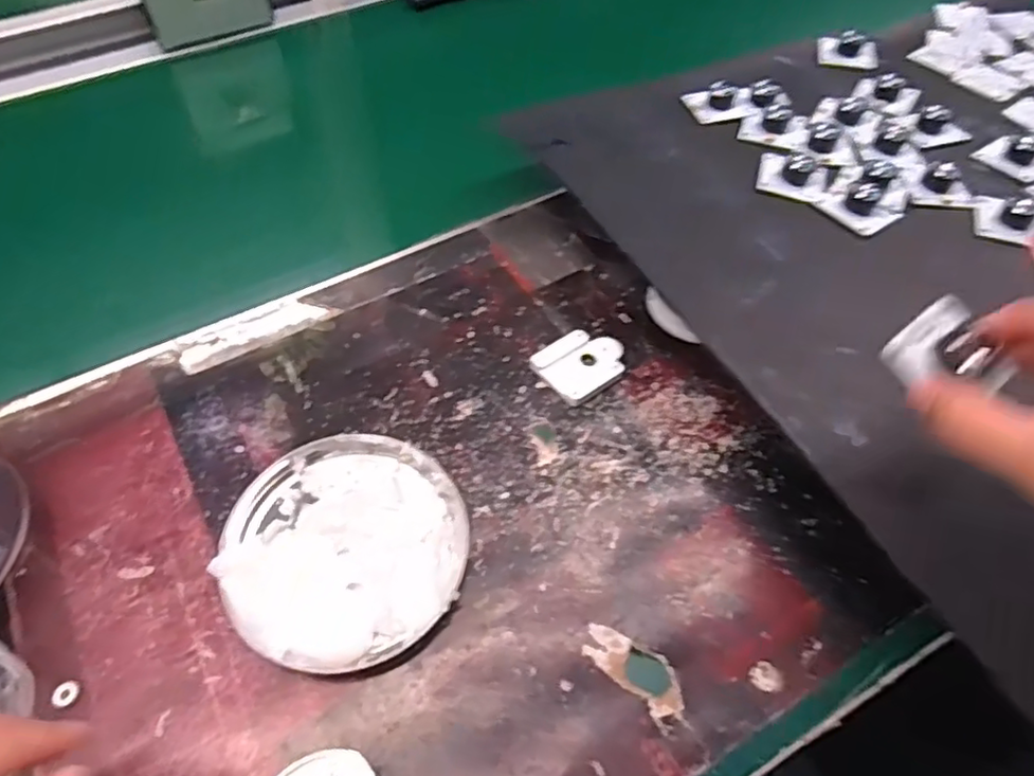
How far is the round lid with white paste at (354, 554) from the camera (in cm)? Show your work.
Opposite edges: (210, 562), (468, 560)
Real size ≈ 14.0 cm
Size in the image = √((468 - 210)² + (562 - 560)²) = 258 px
Focal length ≈ 670 px
Distance from the camera = focal length × real size / size in the image = 670 × 14.0 / 258 = 36.4 cm
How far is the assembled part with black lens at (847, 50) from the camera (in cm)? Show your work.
Opposite edges: (816, 47), (878, 54)
Real size ≈ 5.4 cm
Size in the image = √((878 - 816)² + (54 - 47)²) = 62 px
Distance from the camera = focal length × real size / size in the image = 670 × 5.4 / 62 = 58.4 cm
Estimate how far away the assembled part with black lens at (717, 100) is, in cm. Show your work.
Opposite edges: (682, 105), (752, 90)
Real size ≈ 5.5 cm
Size in the image = √((752 - 682)² + (105 - 90)²) = 72 px
Distance from the camera = focal length × real size / size in the image = 670 × 5.5 / 72 = 51.2 cm
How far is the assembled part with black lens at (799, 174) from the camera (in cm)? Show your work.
Opposite edges: (758, 166), (829, 185)
Real size ≈ 5.0 cm
Size in the image = √((829 - 758)² + (185 - 166)²) = 73 px
Distance from the camera = focal length × real size / size in the image = 670 × 5.0 / 73 = 45.9 cm
